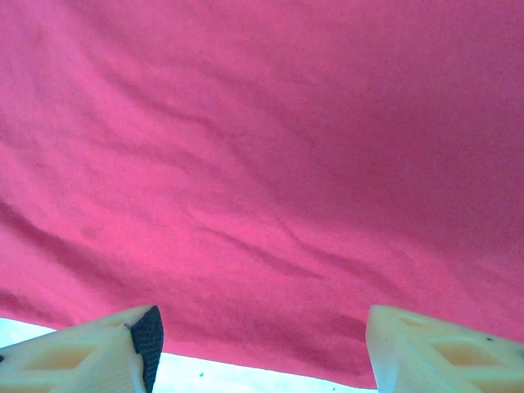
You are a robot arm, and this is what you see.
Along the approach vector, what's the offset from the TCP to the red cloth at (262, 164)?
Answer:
Roughly 3.1 inches
